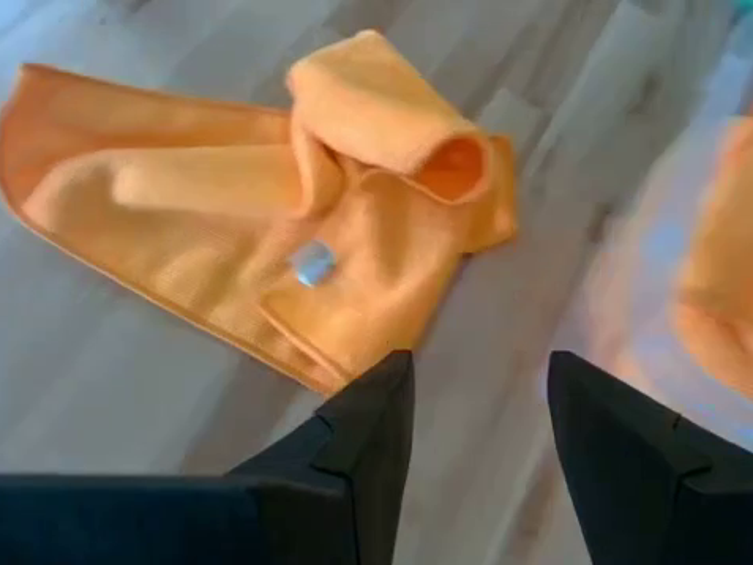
### For the next grasp on the orange microfiber towel near (179, 188), shift left or shift right? Tell me briefly.
Should be left.

### depth of the orange microfiber towel near (179, 188)
Report lengths in cm. Tell me briefly.
27.2 centimeters or so.

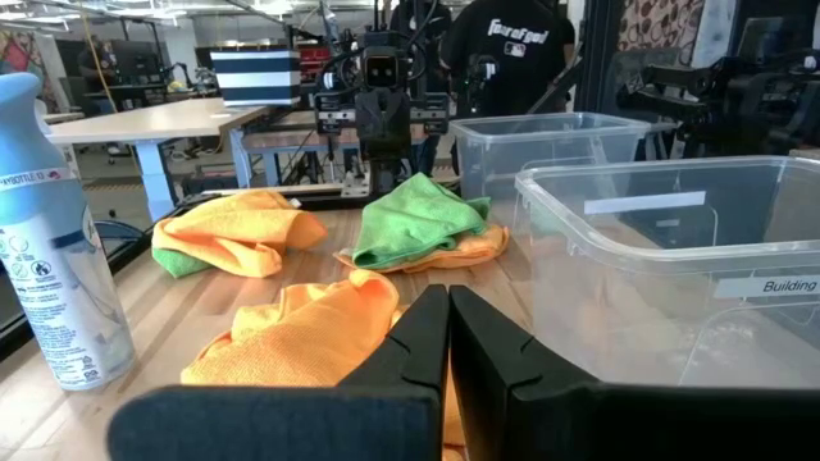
### For the next grasp on the spray can, shift left or shift right? Tell me briefly.
Should be left.

### depth of the spray can
Report lengths in cm. Tell me briefly.
30.0 centimeters or so.

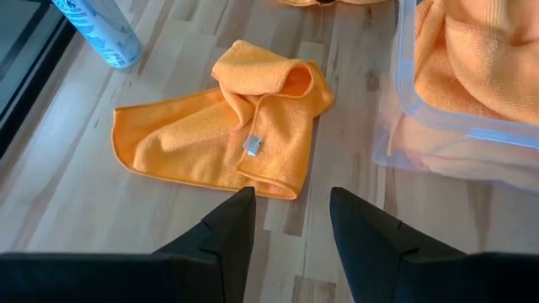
### For the next grasp on the orange microfiber towel near (180, 135), shift left or shift right? Tell me briefly.
Should be left.

### depth of the orange microfiber towel near (180, 135)
Report lengths in cm. Tell me briefly.
33.5 centimeters or so.

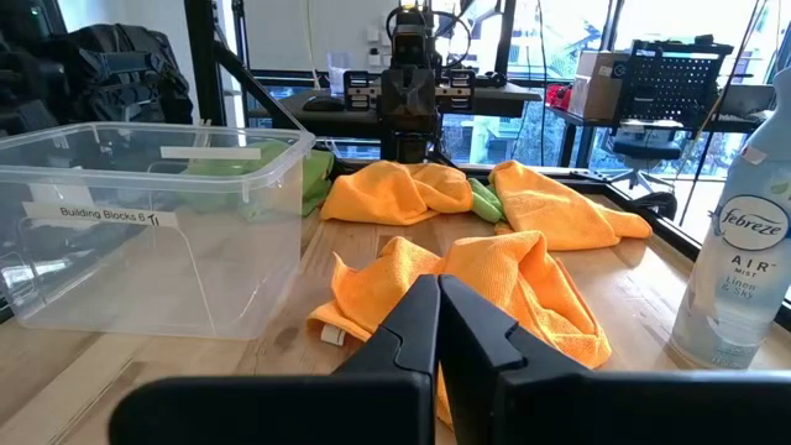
### For the next grasp on the orange microfiber towel near (503, 265), shift left or shift right? Tell me briefly.
Should be right.

### depth of the orange microfiber towel near (503, 265)
Report lengths in cm. Tell me briefly.
36.3 centimeters or so.

